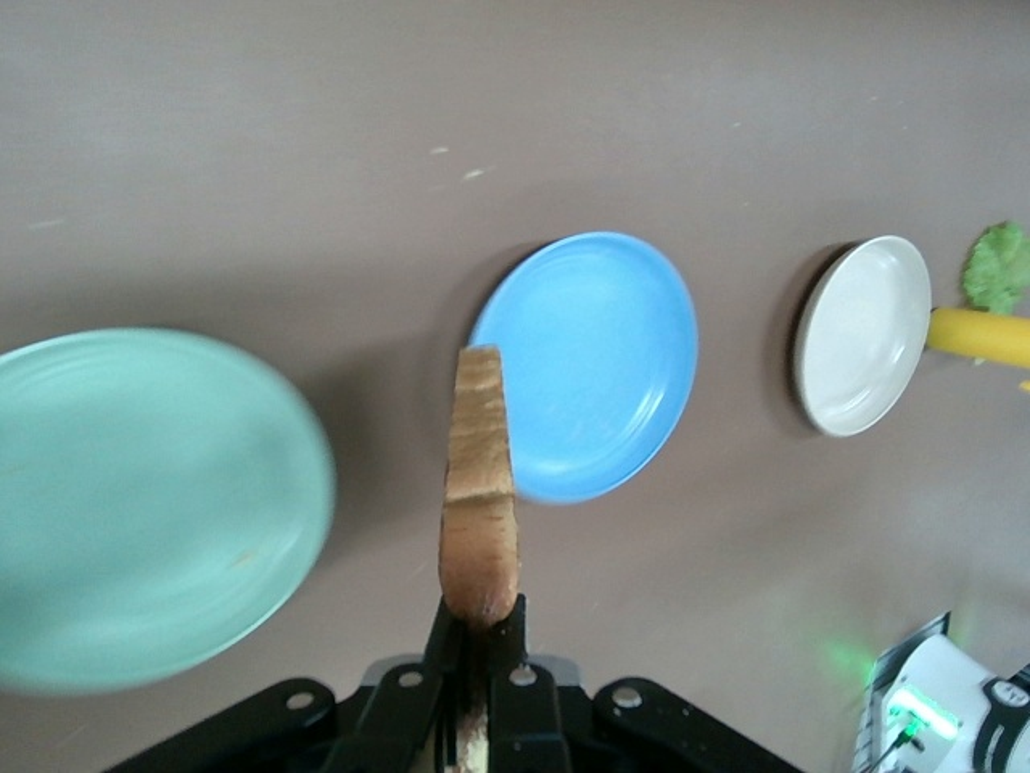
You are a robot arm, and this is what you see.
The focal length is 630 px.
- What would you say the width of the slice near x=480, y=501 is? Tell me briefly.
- Something like 1.7 centimetres.
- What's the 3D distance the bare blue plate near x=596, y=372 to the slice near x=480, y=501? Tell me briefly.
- Estimated: 33.7 centimetres.
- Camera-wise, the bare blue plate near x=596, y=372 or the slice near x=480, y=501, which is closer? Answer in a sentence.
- It's the slice.
